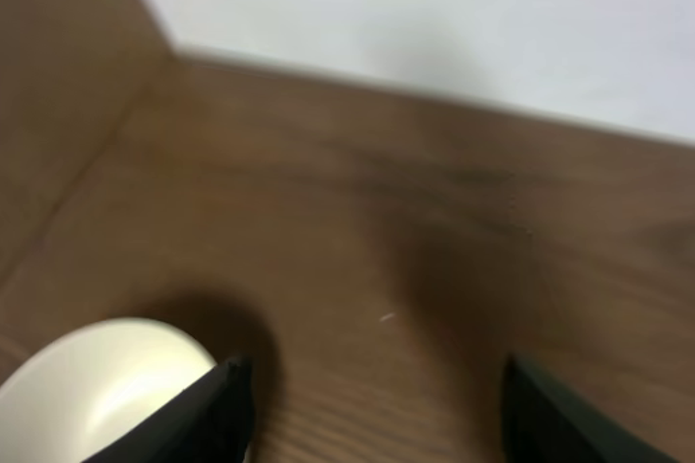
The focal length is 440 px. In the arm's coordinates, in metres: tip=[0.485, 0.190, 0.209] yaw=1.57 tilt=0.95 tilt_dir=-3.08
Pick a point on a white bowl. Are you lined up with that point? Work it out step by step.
White bowl: at (88, 388)
Spot straight below the gripper: (391, 430)
Error right in the picture: about -0.202 m
Error up in the picture: about 0.022 m
Picture right, in the arm's axes = (cos(yaw), sin(yaw)) = (cos(1.57), sin(1.57)) = (0.001, 1.000)
Picture up, in the arm's axes = (-sin(yaw), cos(yaw)) = (-1.000, 0.001)
Move = error right * picture right + error up * picture up = -0.202 * (0.001, 1.000) + 0.022 * (-1.000, 0.001) = (-0.022, -0.202) m
New position = tip + move = (0.485, 0.190) + (-0.022, -0.202) = (0.463, -0.012) m
Distance to move = sqrt((-0.022)^2 + (-0.202)^2) = 0.203 m
Lined up (within 0.02 m)? 0.203 >= 0.02, so no
